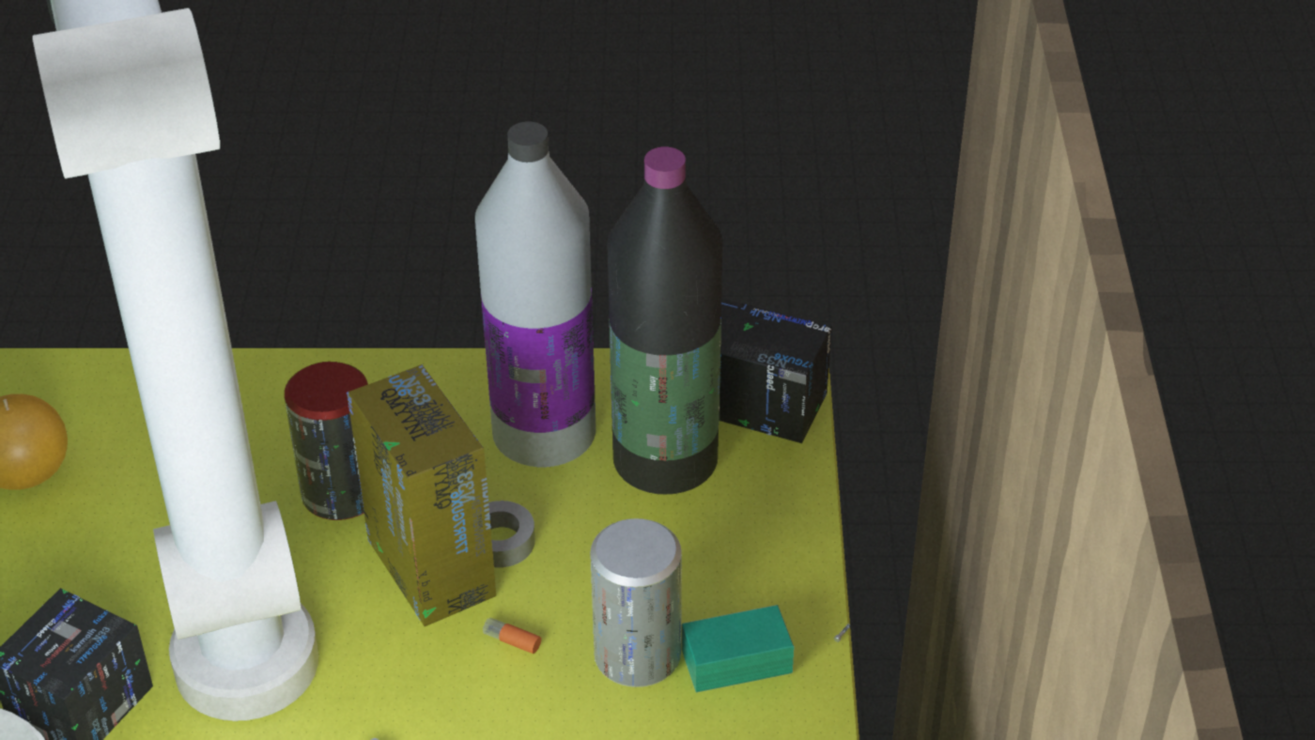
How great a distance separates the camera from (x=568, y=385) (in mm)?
1723

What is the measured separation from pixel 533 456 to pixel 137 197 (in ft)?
1.91

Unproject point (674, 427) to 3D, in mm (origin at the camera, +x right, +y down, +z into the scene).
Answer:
(14, 46, 1701)

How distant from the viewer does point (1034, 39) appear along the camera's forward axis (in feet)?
4.58

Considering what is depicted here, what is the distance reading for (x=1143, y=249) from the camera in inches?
124.31

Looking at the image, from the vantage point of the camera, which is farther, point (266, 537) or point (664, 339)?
point (664, 339)

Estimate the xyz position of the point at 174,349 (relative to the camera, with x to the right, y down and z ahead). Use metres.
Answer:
(-0.303, -0.013, 1.341)

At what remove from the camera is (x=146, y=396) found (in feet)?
4.54

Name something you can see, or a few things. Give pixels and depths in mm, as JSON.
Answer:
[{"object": "plug", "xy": [512, 635], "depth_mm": 1627}]

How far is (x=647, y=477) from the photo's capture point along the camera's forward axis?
174.2cm

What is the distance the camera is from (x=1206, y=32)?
3.57 meters

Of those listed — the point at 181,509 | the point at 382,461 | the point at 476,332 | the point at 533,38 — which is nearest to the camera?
the point at 181,509

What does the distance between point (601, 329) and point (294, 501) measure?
4.309 feet

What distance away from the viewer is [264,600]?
1521 millimetres

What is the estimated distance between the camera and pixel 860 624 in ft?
8.63

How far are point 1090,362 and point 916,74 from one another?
2.33m

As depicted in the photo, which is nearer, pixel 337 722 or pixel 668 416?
pixel 337 722

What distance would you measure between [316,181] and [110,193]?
2051 mm
